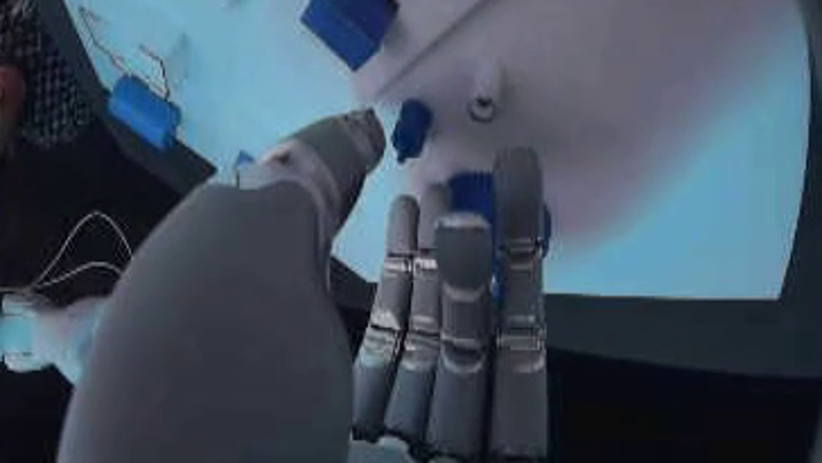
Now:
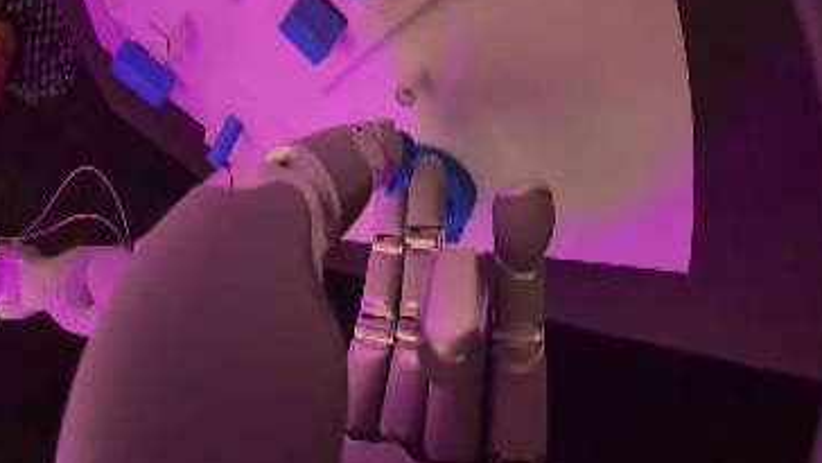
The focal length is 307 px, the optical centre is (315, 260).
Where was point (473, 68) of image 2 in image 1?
[569, 68]
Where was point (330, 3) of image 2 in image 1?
out of view
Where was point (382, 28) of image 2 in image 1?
[452, 11]
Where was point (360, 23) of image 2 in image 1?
[418, 7]
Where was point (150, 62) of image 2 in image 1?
[148, 94]
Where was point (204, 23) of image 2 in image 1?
[203, 40]
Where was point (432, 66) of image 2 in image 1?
[513, 69]
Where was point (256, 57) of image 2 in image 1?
[269, 76]
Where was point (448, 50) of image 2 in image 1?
[537, 43]
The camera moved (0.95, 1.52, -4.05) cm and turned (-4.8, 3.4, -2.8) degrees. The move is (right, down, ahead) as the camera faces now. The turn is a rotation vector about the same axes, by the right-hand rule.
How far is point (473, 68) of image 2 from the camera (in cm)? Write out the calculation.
In image 1: (569, 68)
Lens distortion: too large to triangulate
Depth ≈ 10.7 cm
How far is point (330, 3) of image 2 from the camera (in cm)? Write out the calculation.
In image 1: out of view, so can't triangulate
Depth ≈ 11.0 cm
